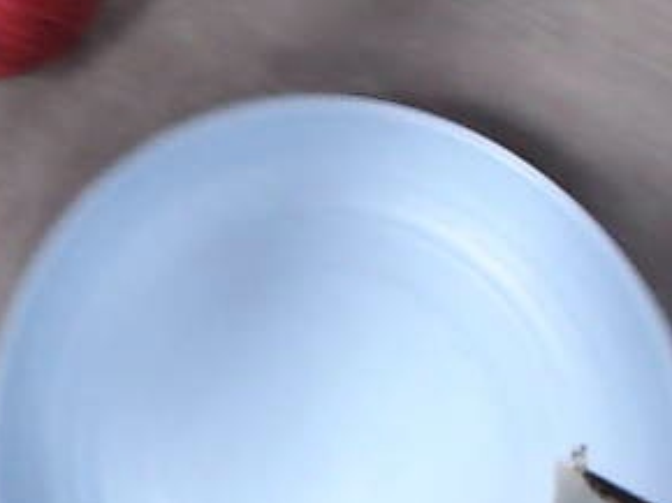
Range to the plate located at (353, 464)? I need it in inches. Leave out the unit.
12.1
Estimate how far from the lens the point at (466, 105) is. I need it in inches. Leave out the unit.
12.2
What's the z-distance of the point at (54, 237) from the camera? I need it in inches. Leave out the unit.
12.3
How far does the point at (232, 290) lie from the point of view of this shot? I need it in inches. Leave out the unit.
12.6
